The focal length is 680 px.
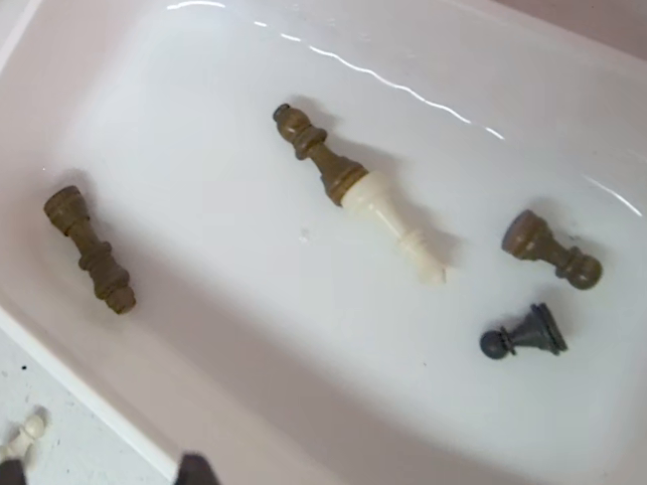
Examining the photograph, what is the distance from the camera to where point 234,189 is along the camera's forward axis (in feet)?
0.958

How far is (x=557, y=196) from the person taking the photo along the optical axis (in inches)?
11.05

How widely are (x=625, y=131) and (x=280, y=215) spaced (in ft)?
0.388

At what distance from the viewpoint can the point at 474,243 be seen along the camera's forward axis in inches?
11.11

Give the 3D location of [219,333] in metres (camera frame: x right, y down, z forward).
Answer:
(-0.044, 0.034, 0.287)

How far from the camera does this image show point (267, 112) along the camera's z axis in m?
0.294

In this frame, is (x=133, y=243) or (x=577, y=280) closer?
(x=577, y=280)

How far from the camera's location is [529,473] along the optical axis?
27.4 cm

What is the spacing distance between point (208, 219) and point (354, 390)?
0.082 meters

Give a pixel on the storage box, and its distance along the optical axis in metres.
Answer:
[324, 425], 0.281 metres

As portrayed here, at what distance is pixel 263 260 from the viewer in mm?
288

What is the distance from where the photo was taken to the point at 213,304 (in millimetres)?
288

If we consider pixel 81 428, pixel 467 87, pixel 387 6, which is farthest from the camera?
pixel 81 428

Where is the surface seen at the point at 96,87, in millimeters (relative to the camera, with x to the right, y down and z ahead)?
(-104, -66, 297)

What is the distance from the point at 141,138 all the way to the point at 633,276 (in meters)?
0.186

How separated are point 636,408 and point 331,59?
0.149 meters

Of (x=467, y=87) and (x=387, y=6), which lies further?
(x=467, y=87)

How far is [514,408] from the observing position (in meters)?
0.276
